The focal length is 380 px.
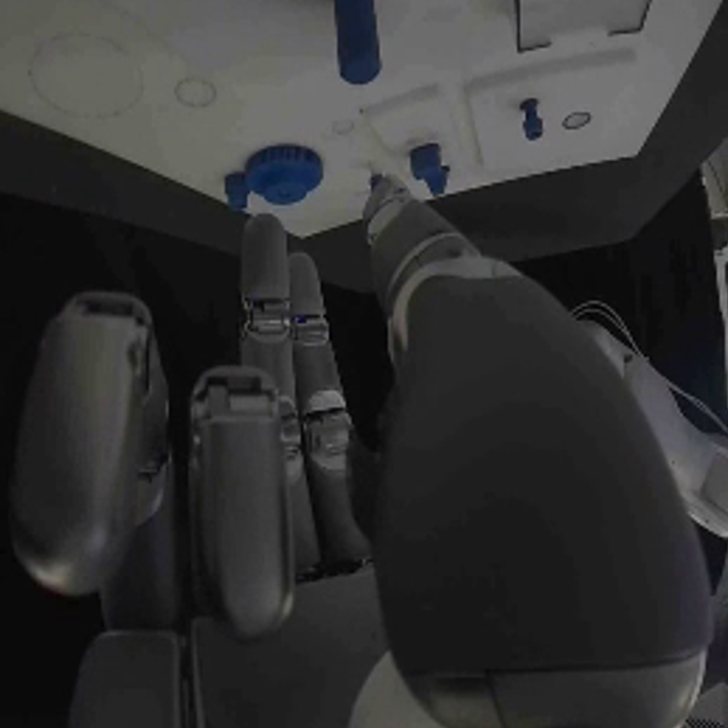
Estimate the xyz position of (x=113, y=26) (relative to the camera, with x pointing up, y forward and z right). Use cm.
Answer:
(12.0, 12.4, -11.6)

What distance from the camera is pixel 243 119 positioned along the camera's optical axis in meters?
0.215

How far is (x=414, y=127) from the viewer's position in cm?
24.6

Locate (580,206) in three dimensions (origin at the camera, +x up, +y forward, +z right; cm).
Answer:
(17.0, 44.3, 29.2)

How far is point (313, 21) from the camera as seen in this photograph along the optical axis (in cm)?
13.9

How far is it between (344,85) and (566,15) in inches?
5.03

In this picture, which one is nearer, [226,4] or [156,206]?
[226,4]

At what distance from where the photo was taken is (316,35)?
0.148 metres

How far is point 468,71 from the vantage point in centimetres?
19.7

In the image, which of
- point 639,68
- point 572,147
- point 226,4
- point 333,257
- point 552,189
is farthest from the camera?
point 333,257

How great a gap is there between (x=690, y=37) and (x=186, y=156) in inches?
13.65

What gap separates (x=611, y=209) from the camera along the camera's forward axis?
457mm

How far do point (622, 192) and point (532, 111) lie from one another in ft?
0.957

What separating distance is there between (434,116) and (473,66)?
4.7 centimetres

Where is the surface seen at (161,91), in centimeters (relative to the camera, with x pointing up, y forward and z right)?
(12.1, 17.5, -11.6)

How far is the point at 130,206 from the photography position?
29.8cm

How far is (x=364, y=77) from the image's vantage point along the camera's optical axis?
12.5 cm

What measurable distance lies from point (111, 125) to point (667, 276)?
1572mm

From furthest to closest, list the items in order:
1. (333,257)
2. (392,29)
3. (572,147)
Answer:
(333,257) → (572,147) → (392,29)

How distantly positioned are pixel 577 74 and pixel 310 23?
165 mm

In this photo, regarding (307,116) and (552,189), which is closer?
(307,116)

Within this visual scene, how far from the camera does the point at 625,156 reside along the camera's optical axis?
29.8 centimetres

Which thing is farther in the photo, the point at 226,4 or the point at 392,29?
the point at 392,29
